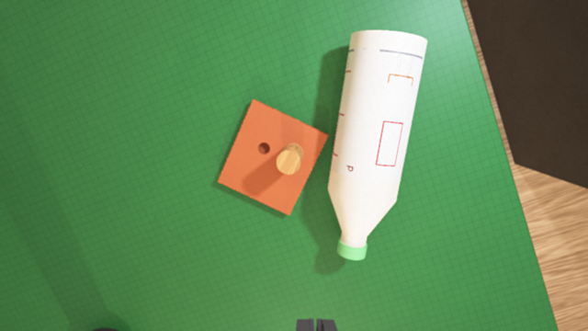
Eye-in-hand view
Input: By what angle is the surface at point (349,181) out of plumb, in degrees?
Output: 59
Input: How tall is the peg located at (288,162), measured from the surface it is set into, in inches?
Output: 2.1
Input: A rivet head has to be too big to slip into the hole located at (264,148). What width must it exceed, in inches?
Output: 0.5
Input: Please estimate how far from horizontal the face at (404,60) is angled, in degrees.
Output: 20
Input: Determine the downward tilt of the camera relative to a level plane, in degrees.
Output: 78
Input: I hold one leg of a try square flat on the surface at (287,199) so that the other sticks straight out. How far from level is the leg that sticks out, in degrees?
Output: 90
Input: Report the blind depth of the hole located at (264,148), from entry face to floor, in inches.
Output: 0.4
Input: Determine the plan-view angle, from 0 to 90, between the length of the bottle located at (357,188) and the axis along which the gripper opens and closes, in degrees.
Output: 84
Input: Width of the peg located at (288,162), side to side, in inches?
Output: 0.9
